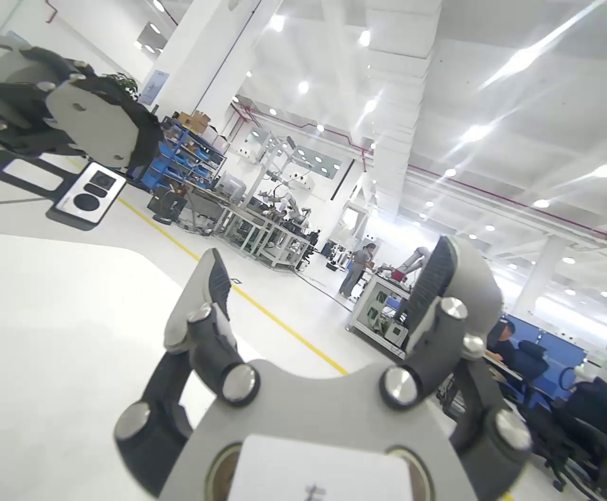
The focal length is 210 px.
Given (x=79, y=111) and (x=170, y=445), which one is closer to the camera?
(x=170, y=445)

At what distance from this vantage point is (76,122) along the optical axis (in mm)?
138

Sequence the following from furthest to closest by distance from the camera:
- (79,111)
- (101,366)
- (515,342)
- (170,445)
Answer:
(515,342) > (101,366) > (79,111) > (170,445)

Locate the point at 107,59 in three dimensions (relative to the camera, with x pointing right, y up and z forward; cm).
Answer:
(-489.4, 398.9, 479.8)

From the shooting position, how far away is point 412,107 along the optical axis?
4.437 m

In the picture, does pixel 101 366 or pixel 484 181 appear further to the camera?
pixel 484 181

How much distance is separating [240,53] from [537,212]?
753.6cm

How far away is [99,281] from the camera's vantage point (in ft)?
1.454

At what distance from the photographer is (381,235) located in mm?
6372

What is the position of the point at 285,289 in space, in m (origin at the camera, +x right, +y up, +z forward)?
(-0.573, -0.860, 3.322)

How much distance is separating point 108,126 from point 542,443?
153.72 inches

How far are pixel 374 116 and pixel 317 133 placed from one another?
2303 mm

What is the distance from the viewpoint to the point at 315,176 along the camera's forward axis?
21.837 feet

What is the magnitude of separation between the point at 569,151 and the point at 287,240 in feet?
17.379

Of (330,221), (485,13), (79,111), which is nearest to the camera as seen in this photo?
(79,111)

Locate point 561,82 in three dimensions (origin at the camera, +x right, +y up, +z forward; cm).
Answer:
(361.0, 228.4, 316.2)

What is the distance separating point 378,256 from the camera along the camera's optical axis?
5952mm

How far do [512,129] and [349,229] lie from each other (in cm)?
406.4

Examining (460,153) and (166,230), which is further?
(460,153)

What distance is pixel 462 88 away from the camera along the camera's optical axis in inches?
158.27

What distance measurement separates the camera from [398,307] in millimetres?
3212

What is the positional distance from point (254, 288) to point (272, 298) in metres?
0.260

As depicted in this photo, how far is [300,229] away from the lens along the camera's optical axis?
4.437 meters
